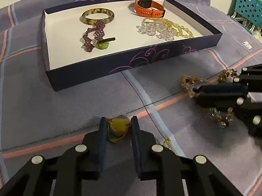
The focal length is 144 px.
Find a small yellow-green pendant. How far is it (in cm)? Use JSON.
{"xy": [118, 128], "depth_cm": 11.9}
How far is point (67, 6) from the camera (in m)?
0.24
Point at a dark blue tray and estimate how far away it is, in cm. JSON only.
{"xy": [140, 62], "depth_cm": 17.4}
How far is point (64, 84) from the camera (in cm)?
14.5
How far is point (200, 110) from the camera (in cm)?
14.3
